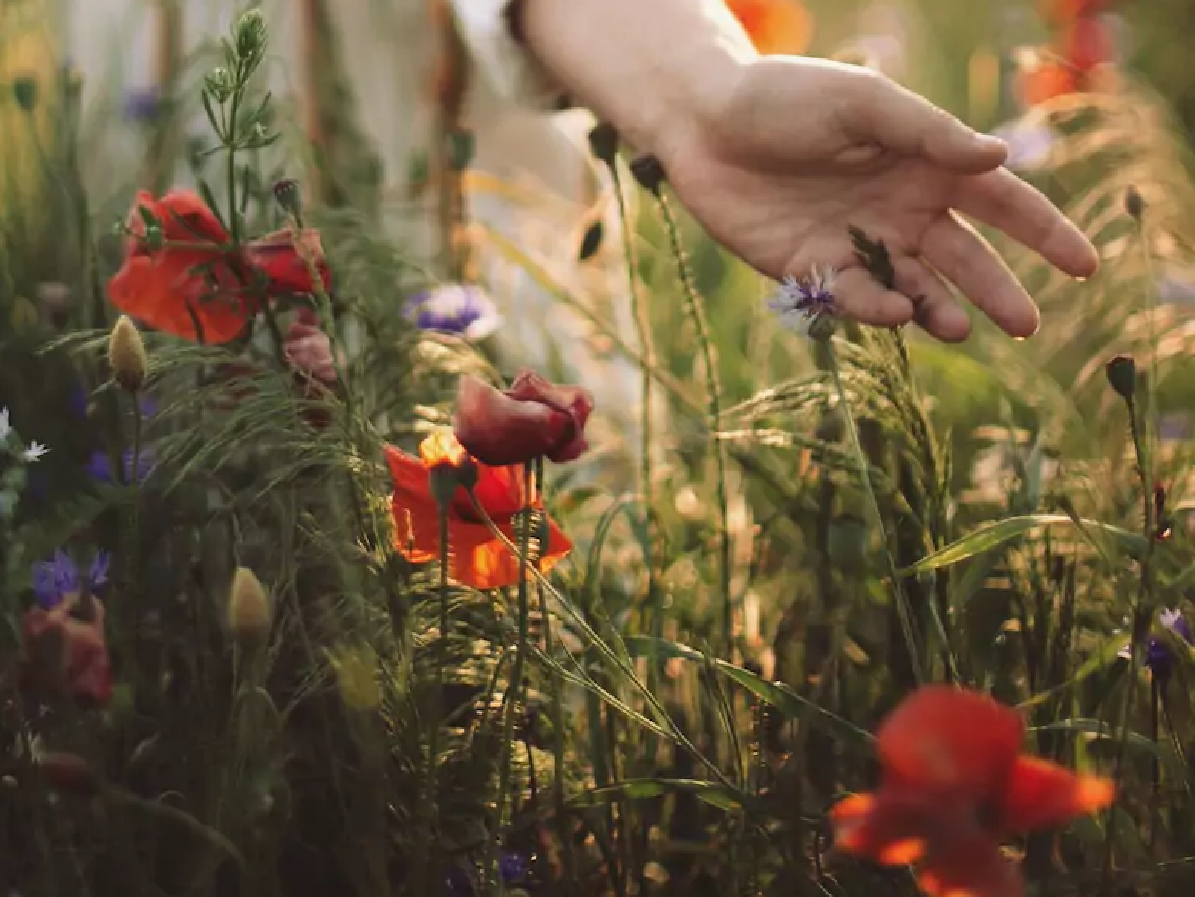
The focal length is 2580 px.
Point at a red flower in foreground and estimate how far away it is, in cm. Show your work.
Pixel: (960, 801)
Endpoints: (831, 810), (1114, 793)
Size in pixels = √((1114 - 831)² + (810 - 793)²) = 284 px
True size ≈ 7.5 cm
Distance = focal length · true size / size in pixels = 2580 · 7.5 / 284 = 68.1 cm
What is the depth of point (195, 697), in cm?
87.5
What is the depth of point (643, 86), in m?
0.931
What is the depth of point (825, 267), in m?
0.877
